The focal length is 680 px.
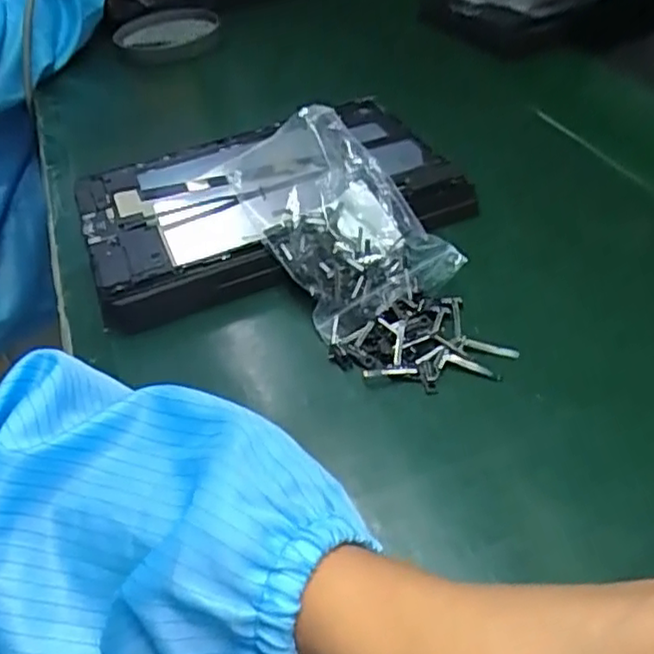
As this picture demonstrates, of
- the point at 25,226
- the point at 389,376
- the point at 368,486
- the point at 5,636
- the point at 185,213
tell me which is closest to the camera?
the point at 5,636

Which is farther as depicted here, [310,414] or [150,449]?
[310,414]

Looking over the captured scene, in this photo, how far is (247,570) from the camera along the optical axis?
0.193 metres

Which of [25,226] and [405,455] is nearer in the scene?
[405,455]

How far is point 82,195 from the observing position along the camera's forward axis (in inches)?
18.50

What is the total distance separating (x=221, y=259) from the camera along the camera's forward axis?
412 mm

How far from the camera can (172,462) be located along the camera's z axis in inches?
9.44

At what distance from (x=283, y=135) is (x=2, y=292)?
60.0 cm

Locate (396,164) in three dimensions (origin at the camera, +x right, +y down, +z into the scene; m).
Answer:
(0.049, -0.115, 0.483)

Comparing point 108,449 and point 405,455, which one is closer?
point 108,449

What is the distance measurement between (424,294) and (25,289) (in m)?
0.662

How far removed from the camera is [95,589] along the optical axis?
0.770ft

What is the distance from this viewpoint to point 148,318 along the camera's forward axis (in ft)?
1.339

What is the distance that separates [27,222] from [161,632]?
714 millimetres

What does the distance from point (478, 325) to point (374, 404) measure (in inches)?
3.43

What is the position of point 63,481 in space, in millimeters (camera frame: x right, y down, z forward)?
(-94, 55, 243)

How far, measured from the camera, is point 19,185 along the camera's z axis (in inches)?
30.60

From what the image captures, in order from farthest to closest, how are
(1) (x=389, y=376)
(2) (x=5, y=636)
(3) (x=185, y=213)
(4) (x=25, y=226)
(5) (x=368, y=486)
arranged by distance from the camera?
(4) (x=25, y=226) → (3) (x=185, y=213) → (1) (x=389, y=376) → (5) (x=368, y=486) → (2) (x=5, y=636)

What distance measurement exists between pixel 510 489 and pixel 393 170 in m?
0.257

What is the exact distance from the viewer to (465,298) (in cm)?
39.4

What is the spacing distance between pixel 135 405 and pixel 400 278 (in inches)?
6.92

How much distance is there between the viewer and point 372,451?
0.325 meters

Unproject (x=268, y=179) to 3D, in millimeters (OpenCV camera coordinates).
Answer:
(-40, -101, 465)
